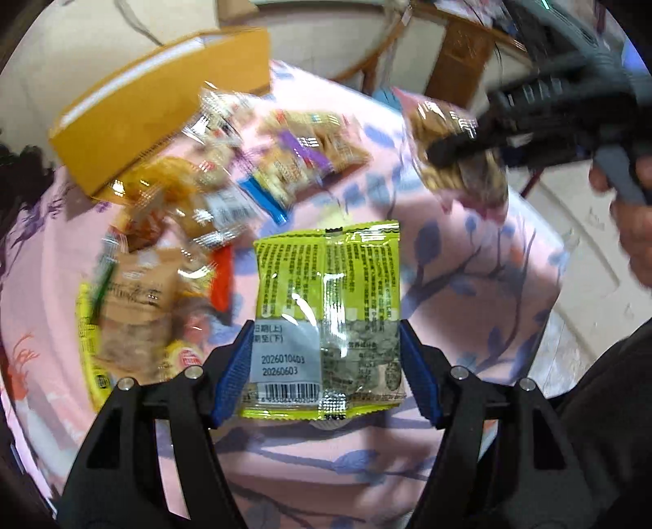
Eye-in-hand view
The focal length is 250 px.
In camera coordinates, the point at <437, 261> has a depth of 7.9 in.
The camera depth at the point at <363, 169> is 9.9 in.
Taking depth into account, the point at <306, 228> and the point at <363, 169> are 3.9 in apart.
From the look of it, the point at <306, 228> is 8.2 in from the camera.
The point at <240, 142> and the point at <410, 359> are 11.2 in apart.
Of the point at <410, 359> and the point at <530, 270>, the camera is closer to the point at <410, 359>.
